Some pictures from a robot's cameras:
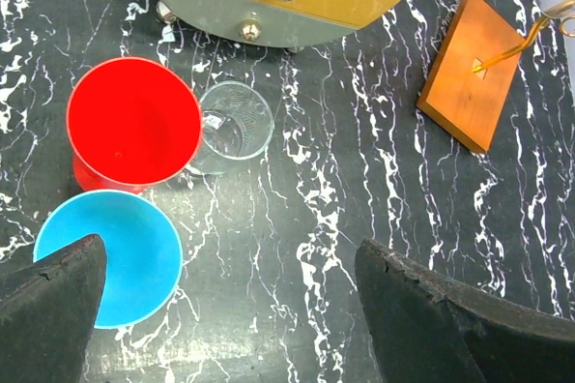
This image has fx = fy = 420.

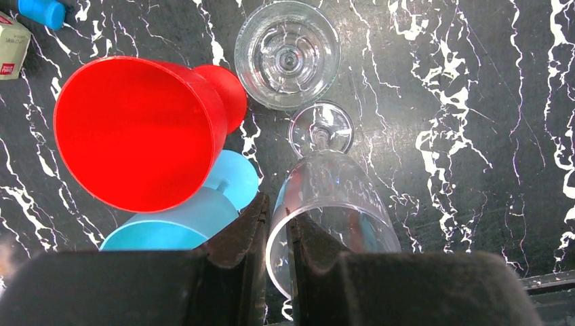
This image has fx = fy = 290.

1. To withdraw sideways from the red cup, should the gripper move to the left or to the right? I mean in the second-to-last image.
Right
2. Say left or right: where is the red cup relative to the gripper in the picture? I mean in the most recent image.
Left
